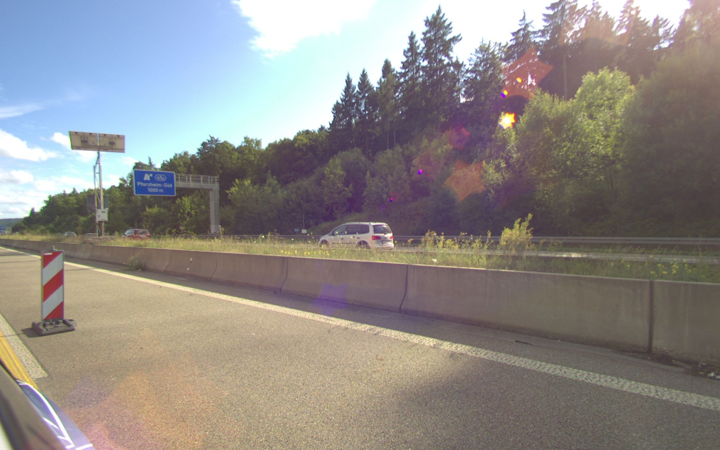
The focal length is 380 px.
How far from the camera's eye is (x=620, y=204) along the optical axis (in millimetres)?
23178

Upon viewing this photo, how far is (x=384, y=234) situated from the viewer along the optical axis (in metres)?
17.7

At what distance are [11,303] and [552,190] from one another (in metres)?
26.7

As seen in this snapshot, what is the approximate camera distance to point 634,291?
4662 mm

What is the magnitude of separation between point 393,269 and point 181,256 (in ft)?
30.0

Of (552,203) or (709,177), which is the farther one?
(552,203)

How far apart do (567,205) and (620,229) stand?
10.3ft

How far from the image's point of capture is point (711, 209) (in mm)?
21035

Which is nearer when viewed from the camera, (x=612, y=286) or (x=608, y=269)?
(x=612, y=286)

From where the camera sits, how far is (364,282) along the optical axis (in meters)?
7.44

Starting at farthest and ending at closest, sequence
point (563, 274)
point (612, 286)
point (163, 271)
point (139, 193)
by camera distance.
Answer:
point (139, 193), point (163, 271), point (563, 274), point (612, 286)

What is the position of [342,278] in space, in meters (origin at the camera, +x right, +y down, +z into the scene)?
(-0.36, 1.06, 7.82)

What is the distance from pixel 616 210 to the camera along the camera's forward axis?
23.0 metres

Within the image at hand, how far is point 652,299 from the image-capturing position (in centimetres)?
450

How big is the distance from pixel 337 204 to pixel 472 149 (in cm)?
1568

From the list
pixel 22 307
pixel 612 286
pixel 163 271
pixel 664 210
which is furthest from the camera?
pixel 664 210

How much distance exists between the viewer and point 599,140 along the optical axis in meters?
27.5

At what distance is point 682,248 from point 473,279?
60.4 feet

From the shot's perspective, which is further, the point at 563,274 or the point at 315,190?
the point at 315,190

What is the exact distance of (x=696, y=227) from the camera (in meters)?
20.6

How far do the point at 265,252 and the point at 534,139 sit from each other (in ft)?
70.3

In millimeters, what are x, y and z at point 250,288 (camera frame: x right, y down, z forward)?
(-2846, 1609, 9810)

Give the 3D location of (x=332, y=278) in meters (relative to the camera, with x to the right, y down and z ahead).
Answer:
(-0.58, 1.10, 8.02)
